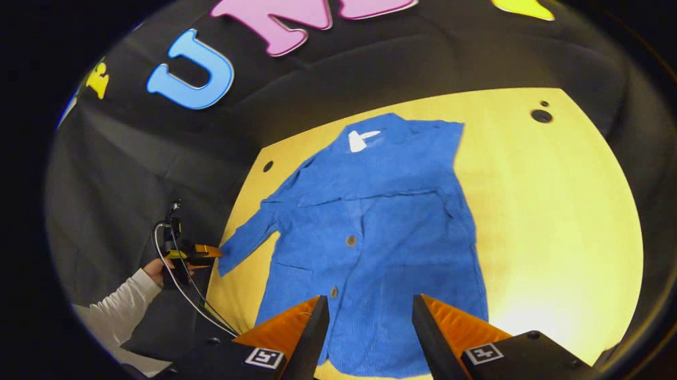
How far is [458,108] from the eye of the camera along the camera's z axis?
1.443ft

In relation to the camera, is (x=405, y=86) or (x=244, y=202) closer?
(x=405, y=86)

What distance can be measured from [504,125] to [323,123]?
545 millimetres

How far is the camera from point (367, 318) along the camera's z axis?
0.28 m

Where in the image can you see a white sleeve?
[120,306]

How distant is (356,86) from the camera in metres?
0.51

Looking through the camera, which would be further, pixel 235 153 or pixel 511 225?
pixel 235 153

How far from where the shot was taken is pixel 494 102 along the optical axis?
0.39 m

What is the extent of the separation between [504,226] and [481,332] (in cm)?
26.5

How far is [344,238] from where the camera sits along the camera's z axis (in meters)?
0.41

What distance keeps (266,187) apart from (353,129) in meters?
0.37

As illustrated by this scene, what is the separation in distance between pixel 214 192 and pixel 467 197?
3.776 feet

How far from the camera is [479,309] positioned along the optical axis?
0.20 metres

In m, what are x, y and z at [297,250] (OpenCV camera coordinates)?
(-0.093, 0.152, 0.461)

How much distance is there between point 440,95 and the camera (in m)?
0.49

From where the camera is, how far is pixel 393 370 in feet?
0.66

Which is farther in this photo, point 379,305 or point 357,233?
point 357,233

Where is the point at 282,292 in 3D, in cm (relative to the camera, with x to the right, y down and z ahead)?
(-13.1, 25.5, 42.1)
